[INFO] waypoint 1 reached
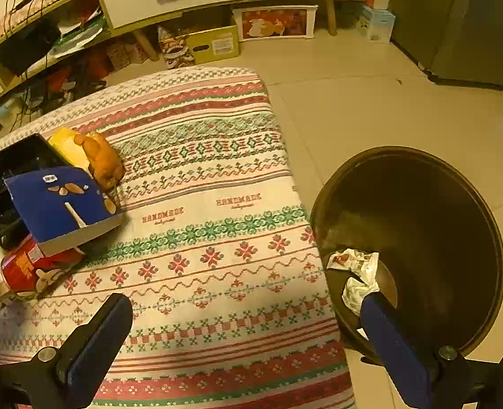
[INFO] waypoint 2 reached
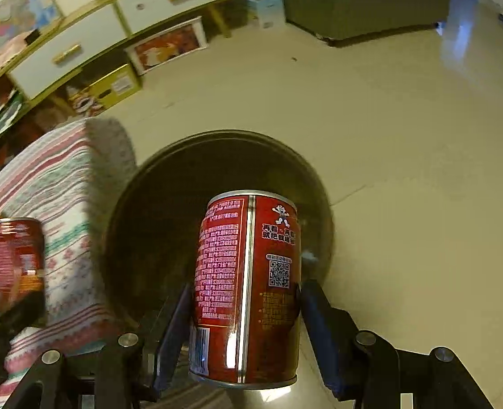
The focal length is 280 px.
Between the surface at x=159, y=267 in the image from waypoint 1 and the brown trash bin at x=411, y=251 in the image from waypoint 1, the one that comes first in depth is the surface at x=159, y=267 in the image from waypoint 1.
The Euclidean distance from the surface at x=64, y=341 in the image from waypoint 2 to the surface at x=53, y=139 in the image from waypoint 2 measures 329 mm.
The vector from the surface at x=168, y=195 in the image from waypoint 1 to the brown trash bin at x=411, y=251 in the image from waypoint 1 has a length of 401 mm.
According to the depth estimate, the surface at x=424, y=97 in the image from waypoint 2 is 701 mm from the camera.
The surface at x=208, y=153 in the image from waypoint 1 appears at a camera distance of 267 mm.
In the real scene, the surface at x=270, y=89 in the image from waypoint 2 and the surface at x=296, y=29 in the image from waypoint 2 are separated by 462 mm, point to point.
